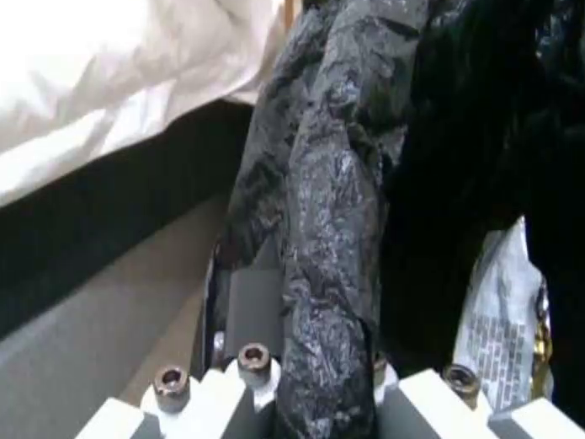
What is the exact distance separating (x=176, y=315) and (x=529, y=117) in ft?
1.977

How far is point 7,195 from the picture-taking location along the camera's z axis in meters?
0.321

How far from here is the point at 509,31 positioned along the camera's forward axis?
0.176 metres

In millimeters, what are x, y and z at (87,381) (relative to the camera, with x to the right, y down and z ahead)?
(-267, 158, 502)

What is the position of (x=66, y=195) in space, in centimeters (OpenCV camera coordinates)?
(-23.5, -2.0, 40.7)

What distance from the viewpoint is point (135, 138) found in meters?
0.425

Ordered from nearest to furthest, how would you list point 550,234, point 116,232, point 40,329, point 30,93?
1. point 550,234
2. point 30,93
3. point 40,329
4. point 116,232

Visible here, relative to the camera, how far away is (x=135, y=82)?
404 millimetres

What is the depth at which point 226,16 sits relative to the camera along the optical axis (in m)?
0.480

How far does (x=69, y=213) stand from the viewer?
0.418 metres

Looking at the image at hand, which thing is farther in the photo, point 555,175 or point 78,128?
point 78,128

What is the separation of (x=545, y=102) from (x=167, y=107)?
36.3 centimetres

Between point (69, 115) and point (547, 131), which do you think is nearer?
point (547, 131)

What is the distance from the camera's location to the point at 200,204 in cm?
67.2

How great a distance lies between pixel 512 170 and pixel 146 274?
1.632 ft

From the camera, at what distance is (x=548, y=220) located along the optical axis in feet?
0.728

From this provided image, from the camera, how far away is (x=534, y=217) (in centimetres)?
22.3

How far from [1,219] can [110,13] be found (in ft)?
0.572

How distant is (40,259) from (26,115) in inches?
5.24

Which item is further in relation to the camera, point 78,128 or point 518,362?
point 78,128

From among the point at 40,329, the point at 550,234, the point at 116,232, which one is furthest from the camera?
the point at 116,232

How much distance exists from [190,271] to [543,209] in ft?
1.902

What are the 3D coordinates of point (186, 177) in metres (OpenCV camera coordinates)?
(-0.157, -0.047, 0.598)
